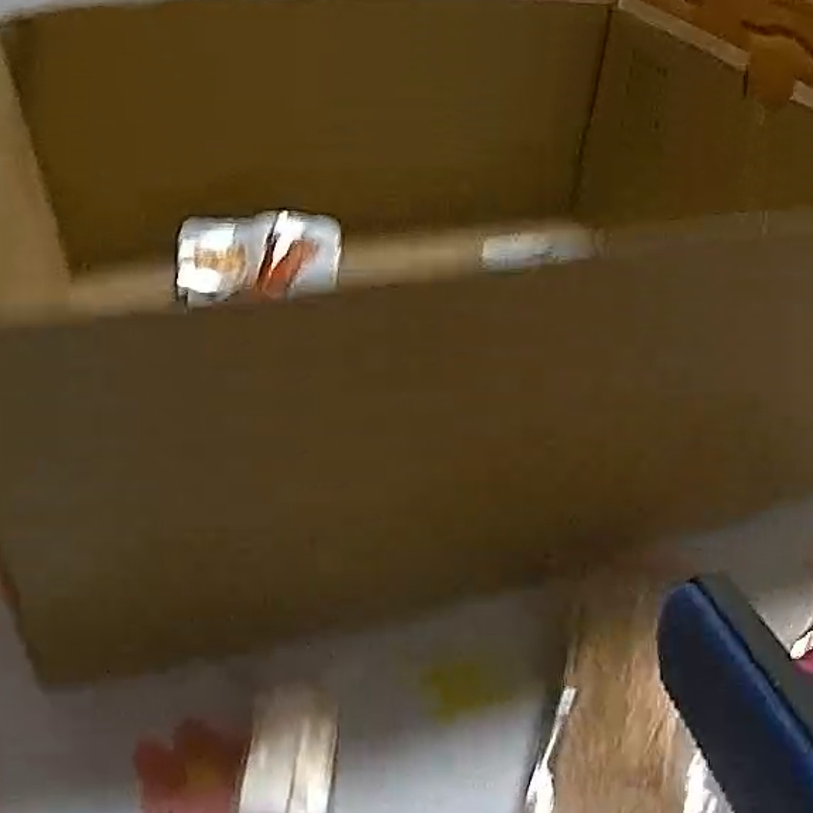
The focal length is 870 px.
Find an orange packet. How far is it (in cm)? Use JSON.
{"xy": [263, 253], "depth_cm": 36.1}
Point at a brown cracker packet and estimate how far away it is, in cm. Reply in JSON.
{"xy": [624, 769], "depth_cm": 18.2}
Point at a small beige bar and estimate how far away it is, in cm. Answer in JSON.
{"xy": [291, 762], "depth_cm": 19.0}
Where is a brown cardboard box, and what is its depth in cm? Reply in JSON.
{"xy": [433, 444], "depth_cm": 19.8}
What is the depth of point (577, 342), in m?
0.191
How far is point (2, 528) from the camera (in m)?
0.177
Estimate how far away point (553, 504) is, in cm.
22.9
